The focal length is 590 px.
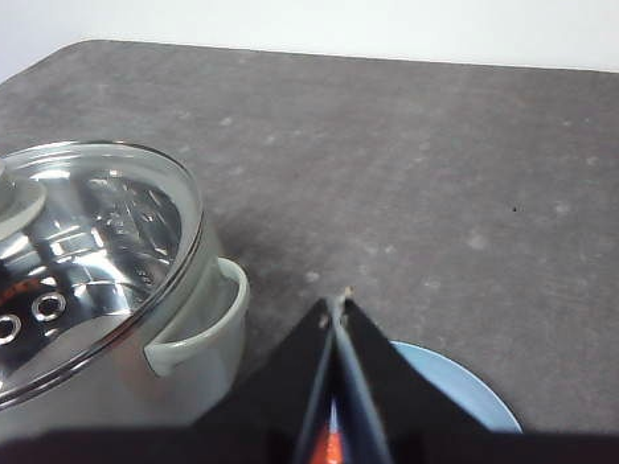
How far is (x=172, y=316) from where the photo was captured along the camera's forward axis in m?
0.333

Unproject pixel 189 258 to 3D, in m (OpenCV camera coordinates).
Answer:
(-0.069, 0.015, 0.349)

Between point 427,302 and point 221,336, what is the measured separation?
20.2 centimetres

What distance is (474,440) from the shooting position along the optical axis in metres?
0.058

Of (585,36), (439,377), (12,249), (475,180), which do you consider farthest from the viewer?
(585,36)

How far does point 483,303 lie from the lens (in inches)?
18.06

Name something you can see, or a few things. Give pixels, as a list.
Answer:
- plate [463, 393]

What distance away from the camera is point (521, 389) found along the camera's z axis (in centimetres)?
40.0

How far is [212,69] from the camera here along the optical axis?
0.865m

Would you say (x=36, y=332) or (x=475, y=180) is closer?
(x=36, y=332)

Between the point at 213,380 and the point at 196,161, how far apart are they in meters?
0.356

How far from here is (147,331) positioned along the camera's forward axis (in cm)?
32.0

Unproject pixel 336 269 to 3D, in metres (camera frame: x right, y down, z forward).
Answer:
(0.023, 0.032, 0.511)

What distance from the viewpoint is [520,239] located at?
0.503m

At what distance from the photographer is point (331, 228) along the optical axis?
554mm

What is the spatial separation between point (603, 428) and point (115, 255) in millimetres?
355

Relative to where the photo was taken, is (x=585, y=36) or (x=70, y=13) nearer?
(x=585, y=36)

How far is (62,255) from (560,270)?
1.255 feet
